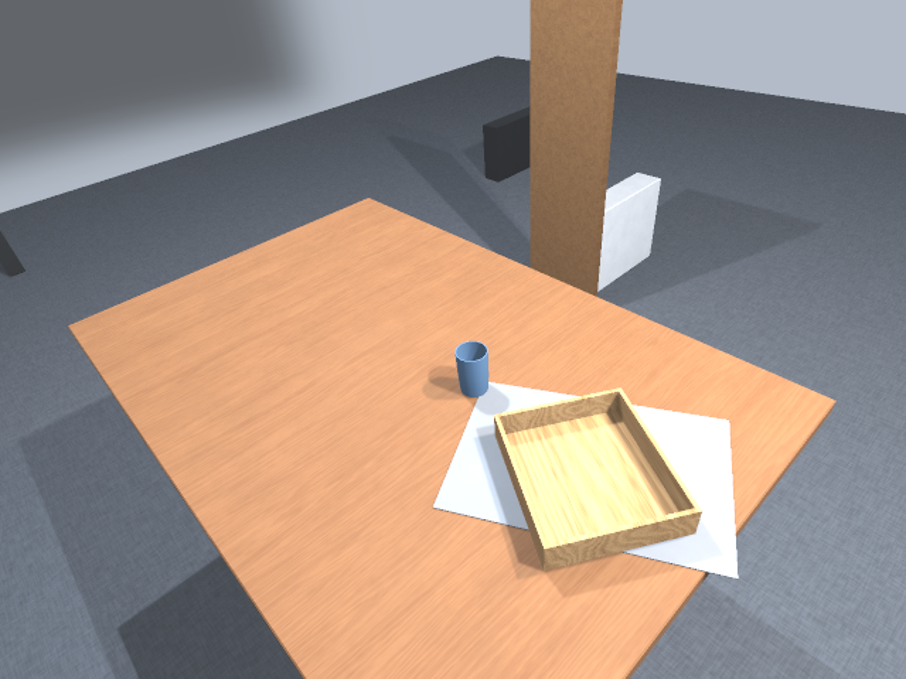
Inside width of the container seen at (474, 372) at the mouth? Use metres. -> 0.05
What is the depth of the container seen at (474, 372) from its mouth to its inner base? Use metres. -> 0.07
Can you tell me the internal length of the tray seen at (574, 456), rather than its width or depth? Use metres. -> 0.21
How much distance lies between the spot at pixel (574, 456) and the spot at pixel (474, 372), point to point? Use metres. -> 0.19
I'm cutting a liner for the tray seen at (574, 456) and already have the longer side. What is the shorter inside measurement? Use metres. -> 0.18
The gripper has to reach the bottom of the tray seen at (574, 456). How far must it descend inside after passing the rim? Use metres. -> 0.04
